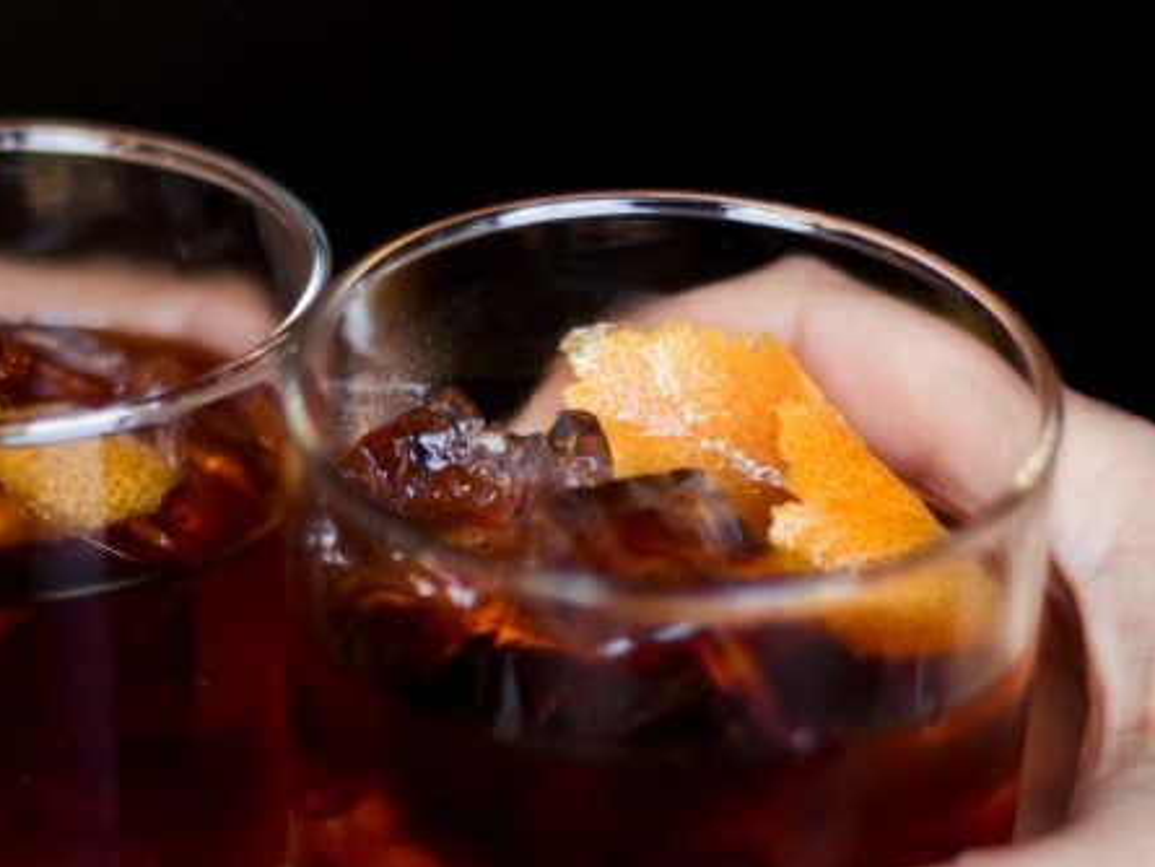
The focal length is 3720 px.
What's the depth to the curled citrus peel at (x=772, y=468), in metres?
0.406 metres.

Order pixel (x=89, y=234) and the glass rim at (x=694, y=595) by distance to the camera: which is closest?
The glass rim at (x=694, y=595).

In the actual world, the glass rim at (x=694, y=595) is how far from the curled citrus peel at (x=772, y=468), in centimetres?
5.9 centimetres.

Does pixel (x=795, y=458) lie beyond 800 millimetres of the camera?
No.

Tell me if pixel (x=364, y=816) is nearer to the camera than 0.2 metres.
No.

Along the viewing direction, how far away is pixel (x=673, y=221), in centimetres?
42.1 centimetres.

